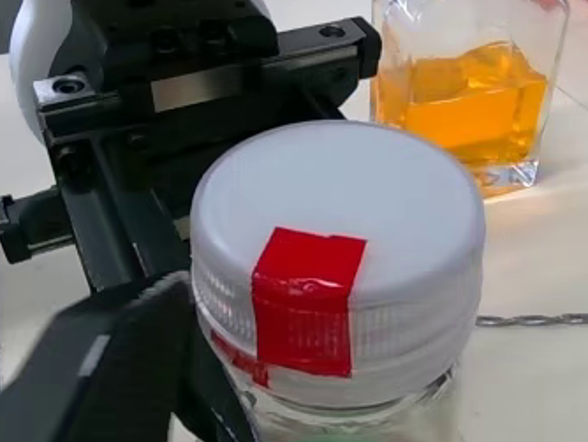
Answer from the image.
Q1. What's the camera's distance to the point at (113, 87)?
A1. 13.6cm

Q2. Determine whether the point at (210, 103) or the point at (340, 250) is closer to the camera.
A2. the point at (340, 250)

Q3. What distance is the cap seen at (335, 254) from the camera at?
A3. 7.0cm

